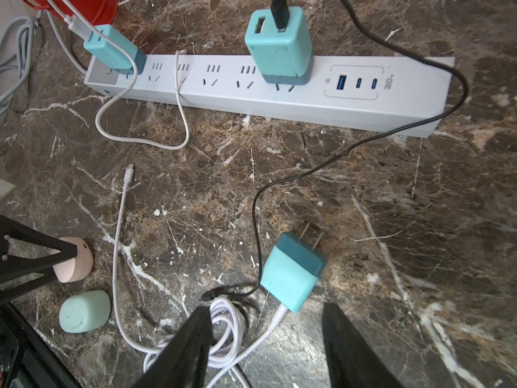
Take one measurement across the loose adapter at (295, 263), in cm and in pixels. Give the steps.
True size ≈ 4.0 cm
Endpoints: (271, 250), (319, 277)
Size in the image = √((319 - 271)² + (277 - 250)²) = 55 px
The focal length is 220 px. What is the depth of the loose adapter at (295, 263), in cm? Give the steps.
Distance from the camera = focal length · true size / size in the image = 220 · 4.0 / 55 = 16.0 cm
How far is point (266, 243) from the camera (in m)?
0.206
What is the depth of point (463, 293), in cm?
14.9
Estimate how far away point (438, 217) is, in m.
0.161
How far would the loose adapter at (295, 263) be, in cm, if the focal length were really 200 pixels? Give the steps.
Distance from the camera = focal length · true size / size in the image = 200 · 4.0 / 55 = 14.5 cm
